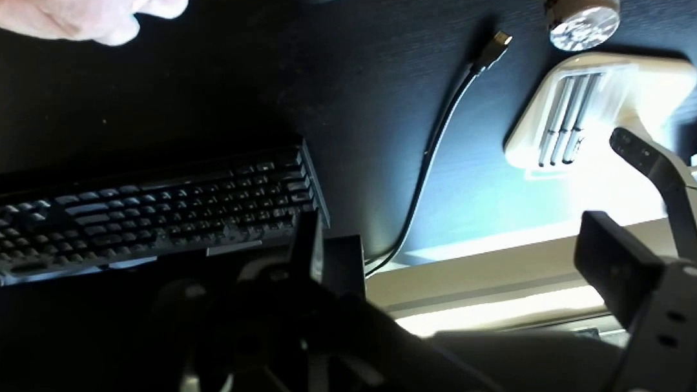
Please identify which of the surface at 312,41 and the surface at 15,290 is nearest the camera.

surface at 312,41

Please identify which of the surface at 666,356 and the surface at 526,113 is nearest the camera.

surface at 666,356

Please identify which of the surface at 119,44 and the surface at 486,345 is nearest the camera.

surface at 486,345

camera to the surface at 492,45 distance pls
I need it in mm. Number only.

440

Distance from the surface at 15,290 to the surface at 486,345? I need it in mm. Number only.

680

